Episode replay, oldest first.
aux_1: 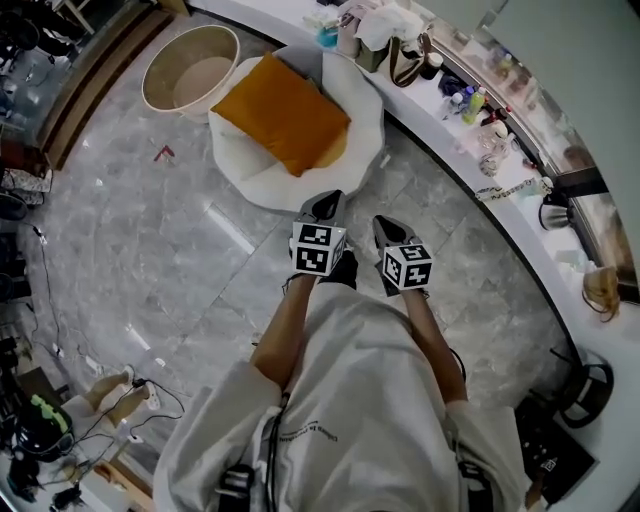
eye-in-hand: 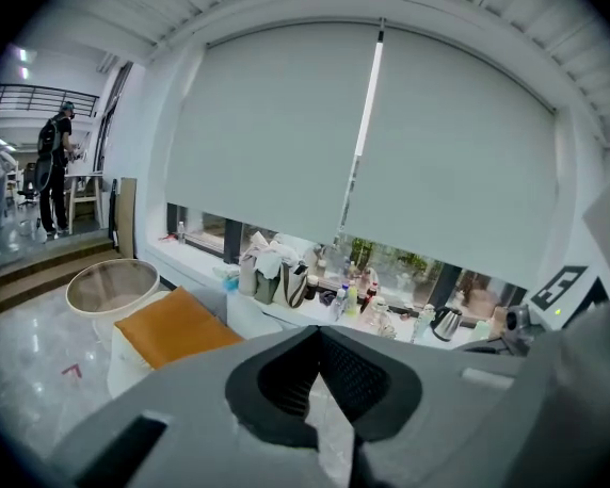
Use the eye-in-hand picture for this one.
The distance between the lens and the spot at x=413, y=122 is 69 centimeters.
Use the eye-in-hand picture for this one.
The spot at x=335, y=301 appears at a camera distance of 87 centimeters.
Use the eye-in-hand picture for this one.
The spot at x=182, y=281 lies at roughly 120 centimeters from the camera.
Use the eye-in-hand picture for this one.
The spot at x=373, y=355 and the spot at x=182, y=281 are 159 centimeters apart.
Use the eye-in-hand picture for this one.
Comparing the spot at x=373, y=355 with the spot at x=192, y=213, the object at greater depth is the spot at x=192, y=213.
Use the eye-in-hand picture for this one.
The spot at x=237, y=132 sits 100 centimeters from the camera.
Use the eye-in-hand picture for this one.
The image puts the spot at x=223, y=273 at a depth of 106 centimeters.
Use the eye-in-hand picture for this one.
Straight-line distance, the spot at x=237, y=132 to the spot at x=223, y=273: 101 centimeters.
